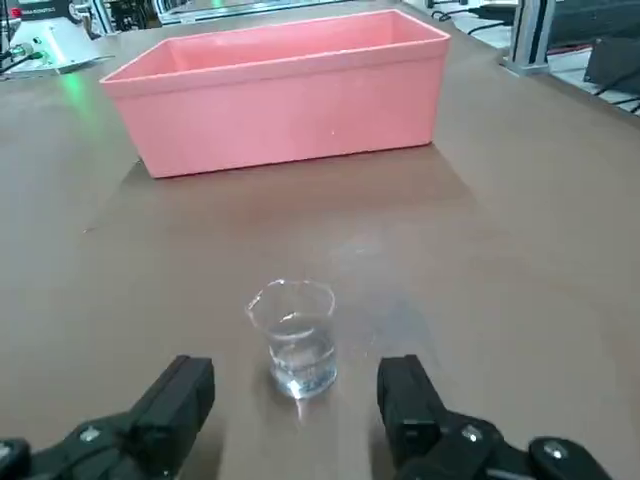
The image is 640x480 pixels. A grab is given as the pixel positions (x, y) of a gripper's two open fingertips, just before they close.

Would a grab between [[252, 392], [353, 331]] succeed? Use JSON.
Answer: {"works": true}

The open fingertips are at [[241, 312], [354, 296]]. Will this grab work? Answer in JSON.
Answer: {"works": false, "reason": "misses"}

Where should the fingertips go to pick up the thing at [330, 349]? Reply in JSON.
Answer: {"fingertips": [[243, 394], [361, 330]]}

